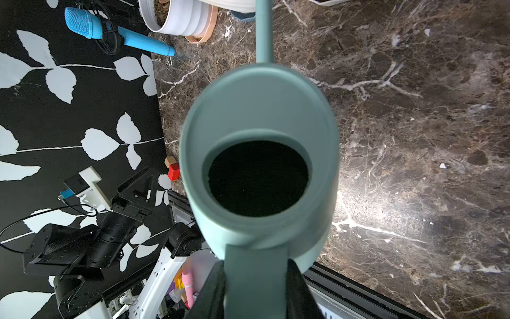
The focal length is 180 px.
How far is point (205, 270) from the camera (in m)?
0.726
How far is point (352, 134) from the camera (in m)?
0.294
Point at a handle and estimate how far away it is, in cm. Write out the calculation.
Location: (263, 302)
Edge pixels: (226, 282), (285, 282)
Apparent span = 285 - 226 = 59 px
Real span ≈ 2.4 cm
Distance from the camera = focal length · real span / apparent span = 180 · 2.4 / 59 = 7.3 cm
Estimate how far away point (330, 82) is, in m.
0.297
